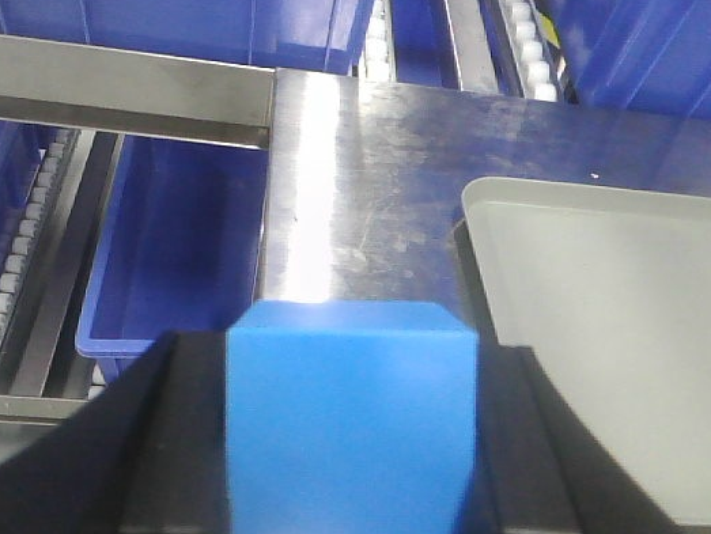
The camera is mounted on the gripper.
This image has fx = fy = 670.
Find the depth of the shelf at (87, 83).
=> About 58.1 cm from the camera.
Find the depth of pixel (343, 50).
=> About 59.2 cm from the camera.
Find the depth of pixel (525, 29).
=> About 75.0 cm from the camera.
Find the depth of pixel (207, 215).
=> About 120.3 cm from the camera.
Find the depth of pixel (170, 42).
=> About 56.6 cm from the camera.
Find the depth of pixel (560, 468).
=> About 8.7 cm from the camera.
